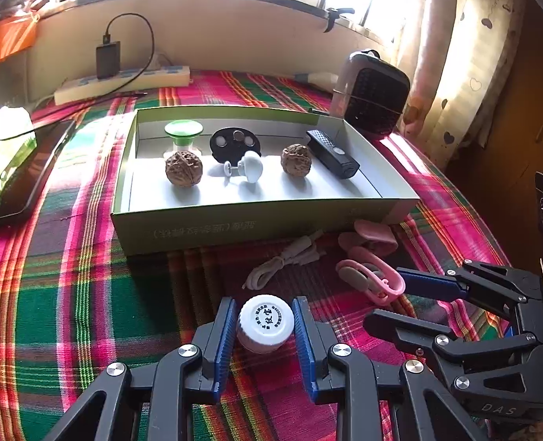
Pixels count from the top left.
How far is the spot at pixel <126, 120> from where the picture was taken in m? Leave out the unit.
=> 0.240
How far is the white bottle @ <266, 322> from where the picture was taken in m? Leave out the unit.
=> 0.104
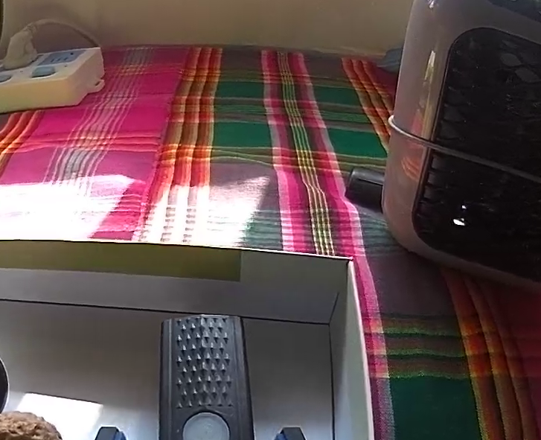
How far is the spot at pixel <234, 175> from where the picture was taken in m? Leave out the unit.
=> 0.248
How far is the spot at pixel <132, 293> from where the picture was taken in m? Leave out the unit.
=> 0.163
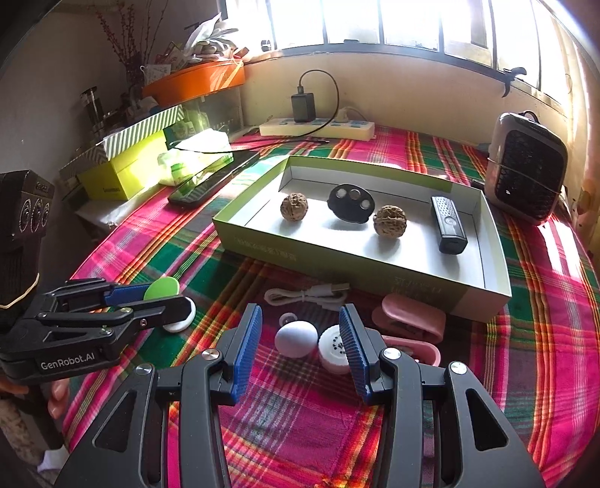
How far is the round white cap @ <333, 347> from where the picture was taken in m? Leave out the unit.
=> 0.121
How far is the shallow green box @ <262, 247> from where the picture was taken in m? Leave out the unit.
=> 0.180
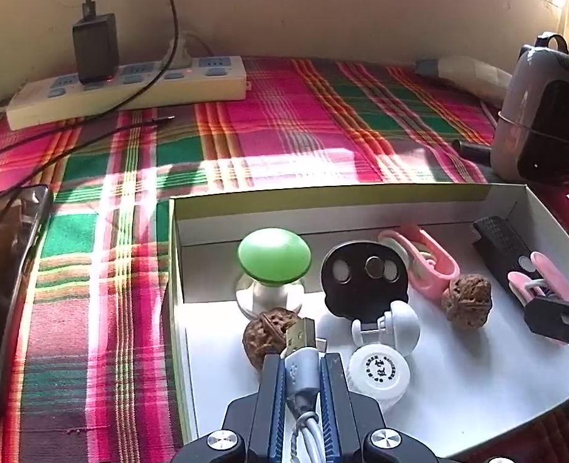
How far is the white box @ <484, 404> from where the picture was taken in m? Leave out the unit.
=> 0.150
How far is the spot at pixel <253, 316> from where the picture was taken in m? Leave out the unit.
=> 0.175
